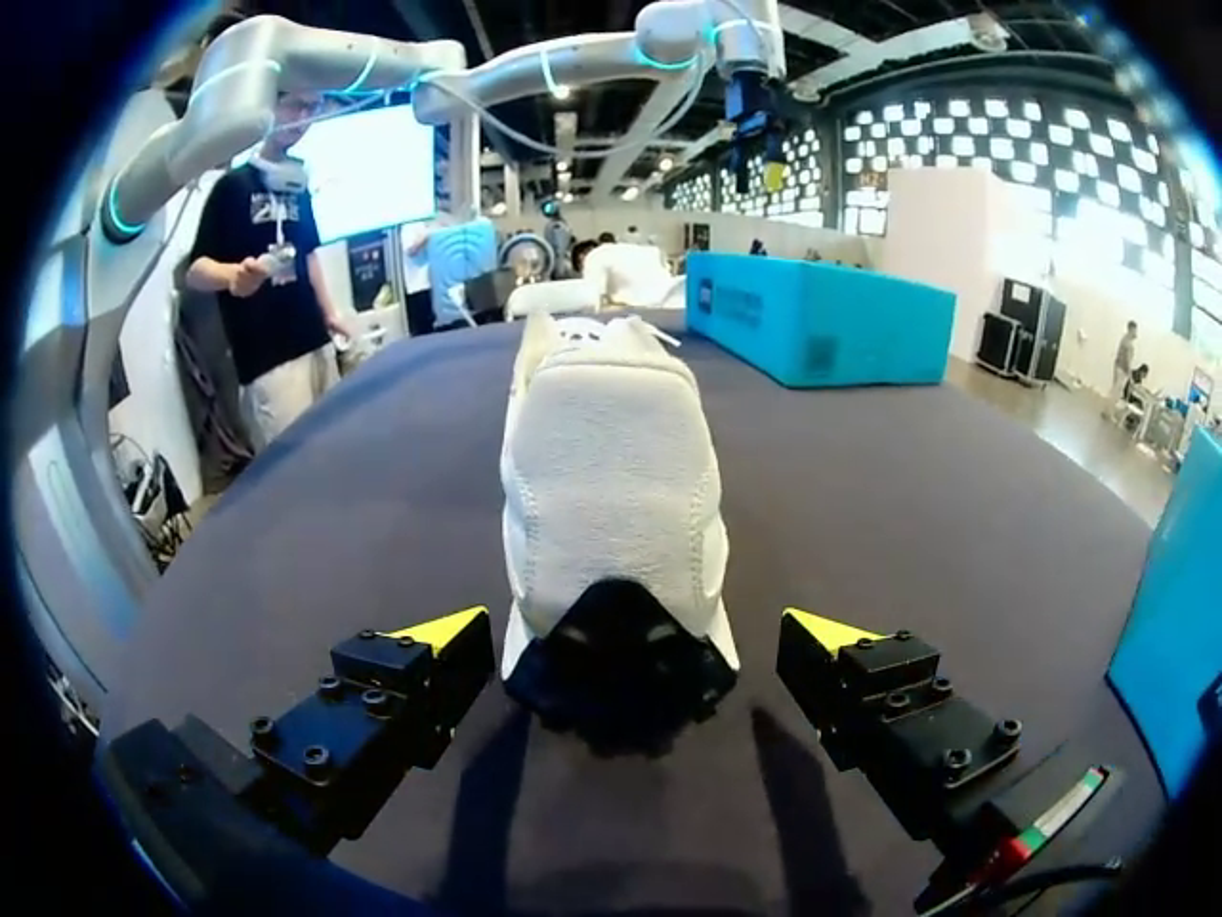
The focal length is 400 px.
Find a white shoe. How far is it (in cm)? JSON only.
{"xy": [608, 459], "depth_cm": 8.3}
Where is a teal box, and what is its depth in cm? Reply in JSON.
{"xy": [812, 323], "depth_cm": 37.8}
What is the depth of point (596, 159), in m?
5.85
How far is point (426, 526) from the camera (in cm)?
22.6
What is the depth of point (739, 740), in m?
0.12
